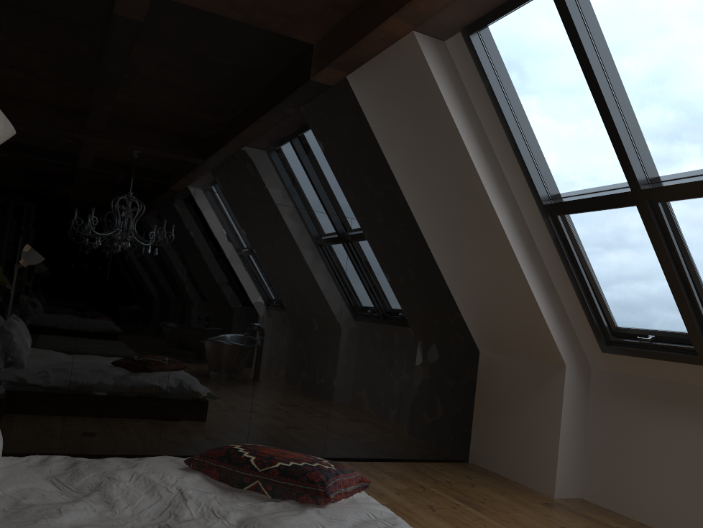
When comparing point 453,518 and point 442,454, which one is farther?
point 442,454

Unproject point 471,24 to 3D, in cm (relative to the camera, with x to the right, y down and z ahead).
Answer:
(79, -157, 419)

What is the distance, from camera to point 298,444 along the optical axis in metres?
5.12

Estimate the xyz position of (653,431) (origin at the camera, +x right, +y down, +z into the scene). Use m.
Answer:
(2.11, 1.16, 4.44)

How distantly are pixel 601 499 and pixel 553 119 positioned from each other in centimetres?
282

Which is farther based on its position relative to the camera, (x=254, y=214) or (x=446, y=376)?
(x=446, y=376)

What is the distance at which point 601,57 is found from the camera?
3615mm

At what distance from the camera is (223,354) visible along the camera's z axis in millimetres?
4874

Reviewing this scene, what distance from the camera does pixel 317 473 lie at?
2.69m

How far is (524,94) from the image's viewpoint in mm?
4226

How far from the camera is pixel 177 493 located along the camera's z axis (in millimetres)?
2570

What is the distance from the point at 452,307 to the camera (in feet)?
19.0

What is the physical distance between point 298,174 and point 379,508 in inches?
122

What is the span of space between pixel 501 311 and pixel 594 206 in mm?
1413

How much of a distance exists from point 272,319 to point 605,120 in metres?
2.80

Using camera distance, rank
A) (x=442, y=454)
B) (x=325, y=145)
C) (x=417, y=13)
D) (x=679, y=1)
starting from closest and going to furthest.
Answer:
(x=679, y=1) < (x=417, y=13) < (x=325, y=145) < (x=442, y=454)

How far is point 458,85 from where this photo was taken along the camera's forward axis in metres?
4.54

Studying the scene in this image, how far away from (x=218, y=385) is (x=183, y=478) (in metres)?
2.14

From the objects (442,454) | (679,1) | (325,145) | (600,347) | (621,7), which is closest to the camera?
(679,1)

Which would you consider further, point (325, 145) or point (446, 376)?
point (446, 376)

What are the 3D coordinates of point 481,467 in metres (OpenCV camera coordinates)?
(1.15, 1.79, 5.63)

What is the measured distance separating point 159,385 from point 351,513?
2.56 meters

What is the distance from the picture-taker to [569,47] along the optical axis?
375 cm
